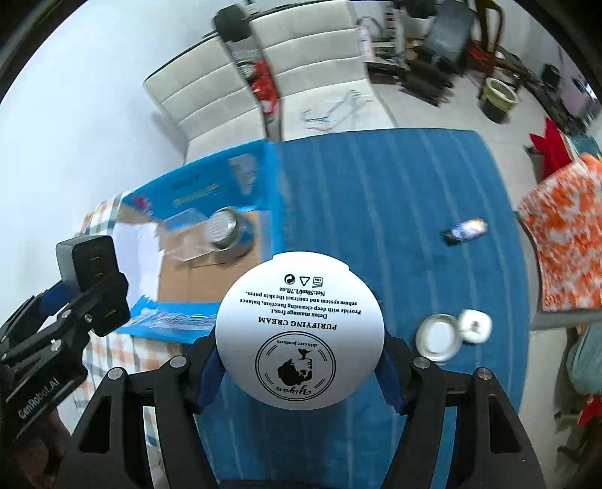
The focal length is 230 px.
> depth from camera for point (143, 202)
14.1 in.
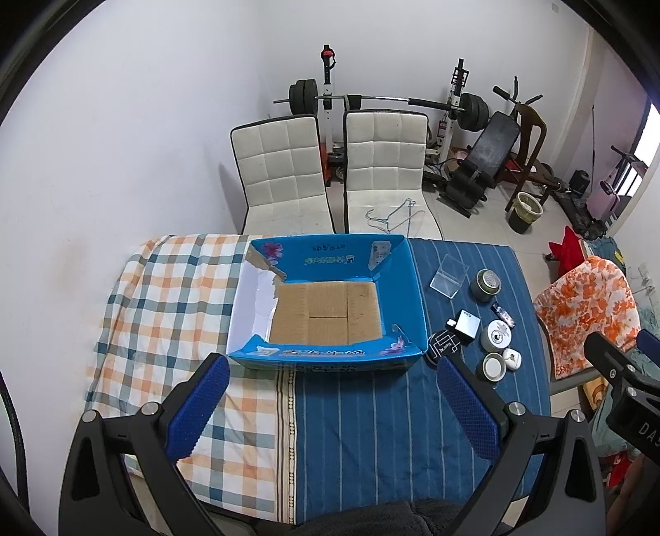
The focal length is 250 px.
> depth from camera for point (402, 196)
46.2 in.
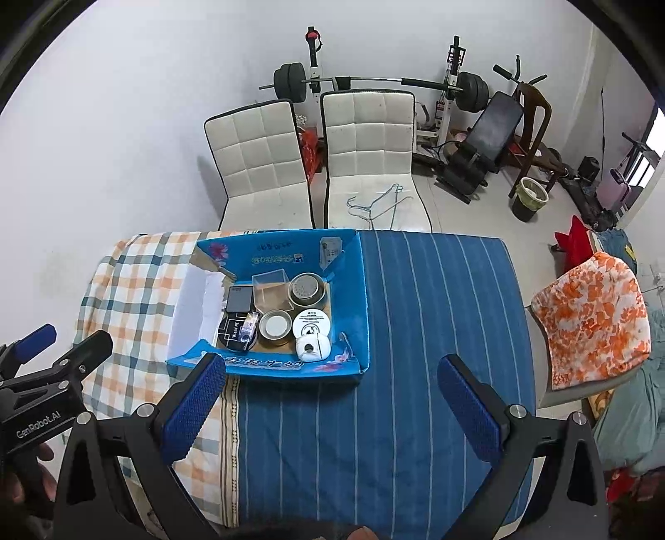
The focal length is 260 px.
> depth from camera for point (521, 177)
55.7 in.
